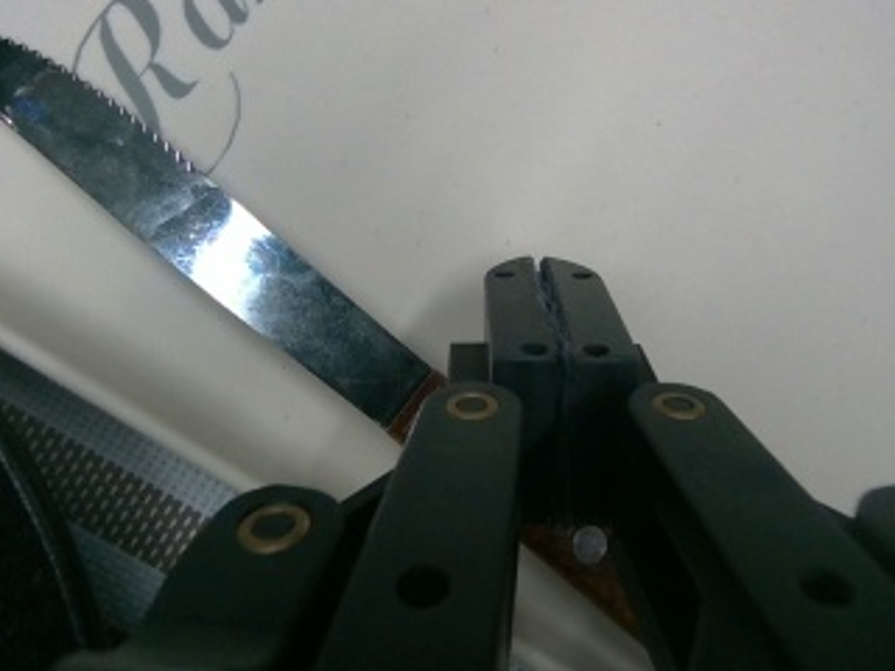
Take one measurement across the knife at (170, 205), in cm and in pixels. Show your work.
Real size ≈ 1.5 cm
Endpoints: (142, 239), (198, 173)
Apparent size = √((198 − 142)² + (239 − 173)²) = 87 px
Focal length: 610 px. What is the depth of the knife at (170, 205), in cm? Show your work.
Distance = focal length × real size ÷ apparent size = 610 × 1.5 ÷ 87 = 10.5 cm
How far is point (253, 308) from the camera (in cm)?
10.7
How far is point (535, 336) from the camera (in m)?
0.084
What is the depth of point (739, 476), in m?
0.063
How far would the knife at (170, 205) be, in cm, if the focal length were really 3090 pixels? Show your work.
Distance = focal length × real size ÷ apparent size = 3090 × 1.5 ÷ 87 = 53.3 cm
